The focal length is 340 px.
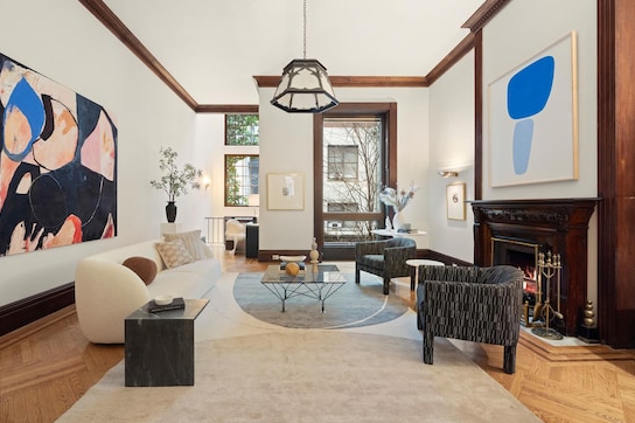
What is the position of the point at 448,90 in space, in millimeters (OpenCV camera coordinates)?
(2335, -2157, 6149)

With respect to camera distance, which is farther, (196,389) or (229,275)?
(229,275)

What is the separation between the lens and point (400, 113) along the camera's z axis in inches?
278

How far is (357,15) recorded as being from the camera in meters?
4.69

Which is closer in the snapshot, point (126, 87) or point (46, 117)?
point (46, 117)

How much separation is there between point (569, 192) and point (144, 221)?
5.98 metres

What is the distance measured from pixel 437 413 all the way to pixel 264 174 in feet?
18.3

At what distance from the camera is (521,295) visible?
2.57 metres

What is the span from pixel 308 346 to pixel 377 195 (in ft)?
15.8

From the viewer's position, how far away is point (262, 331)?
3204 millimetres

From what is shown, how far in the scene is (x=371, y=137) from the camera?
290 inches

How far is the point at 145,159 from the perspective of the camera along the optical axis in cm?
584

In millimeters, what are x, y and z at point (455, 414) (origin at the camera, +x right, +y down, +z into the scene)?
(797, 1171, 1994)

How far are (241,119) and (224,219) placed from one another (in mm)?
3362

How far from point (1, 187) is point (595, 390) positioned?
4874 mm

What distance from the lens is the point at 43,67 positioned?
11.1ft

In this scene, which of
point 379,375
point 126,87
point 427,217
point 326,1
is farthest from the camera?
point 427,217

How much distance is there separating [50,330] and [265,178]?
4.42 metres

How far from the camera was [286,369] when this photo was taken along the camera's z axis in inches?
96.9

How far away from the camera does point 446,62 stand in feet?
20.1

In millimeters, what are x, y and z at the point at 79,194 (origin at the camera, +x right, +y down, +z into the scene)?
(-2848, -203, 3968)

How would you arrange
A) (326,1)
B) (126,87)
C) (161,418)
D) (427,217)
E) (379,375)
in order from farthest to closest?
(427,217) > (126,87) > (326,1) > (379,375) > (161,418)

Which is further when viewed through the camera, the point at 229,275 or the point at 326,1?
the point at 229,275
